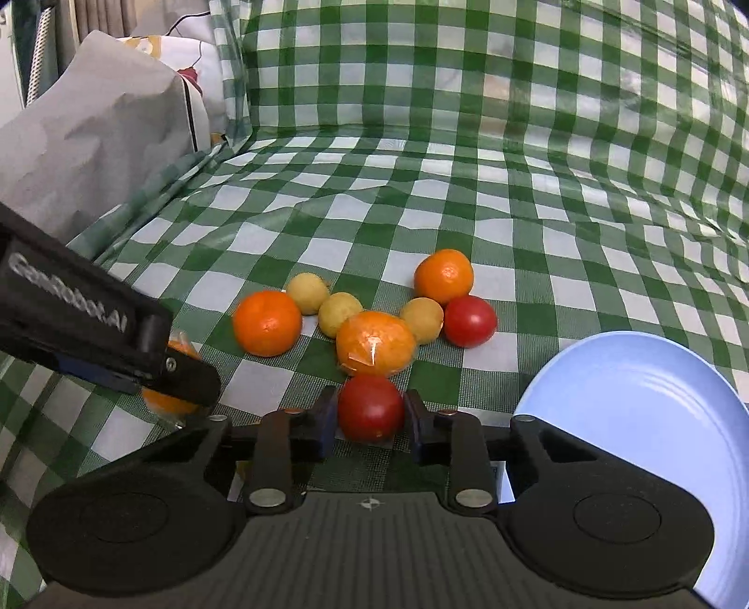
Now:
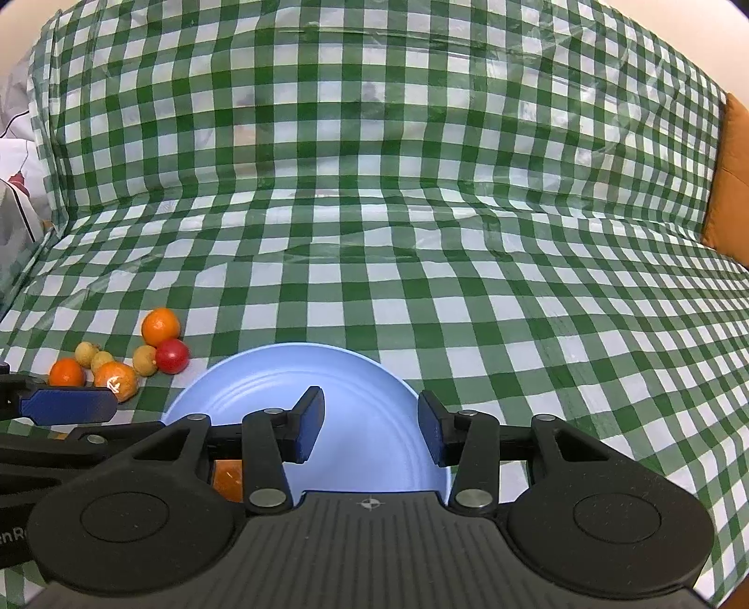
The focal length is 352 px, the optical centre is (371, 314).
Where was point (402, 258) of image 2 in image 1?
[678, 264]
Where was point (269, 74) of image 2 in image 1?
[531, 30]
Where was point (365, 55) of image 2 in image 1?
[623, 42]
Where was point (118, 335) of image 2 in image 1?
[355, 276]
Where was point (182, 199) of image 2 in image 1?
[410, 141]
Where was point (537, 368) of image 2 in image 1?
out of view
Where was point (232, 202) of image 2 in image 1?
[479, 156]
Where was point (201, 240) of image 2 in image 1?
[457, 186]
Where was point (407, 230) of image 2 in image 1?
[675, 235]
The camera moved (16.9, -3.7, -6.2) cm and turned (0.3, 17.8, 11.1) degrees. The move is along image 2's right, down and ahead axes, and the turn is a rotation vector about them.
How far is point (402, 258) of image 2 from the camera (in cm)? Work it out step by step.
Same point in image 1: (678, 264)
Lens distortion: too large to triangulate
Estimated depth: about 38.9 cm
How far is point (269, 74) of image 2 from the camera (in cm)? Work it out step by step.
Same point in image 1: (531, 30)
Lens distortion: too large to triangulate
Estimated depth: about 38.7 cm
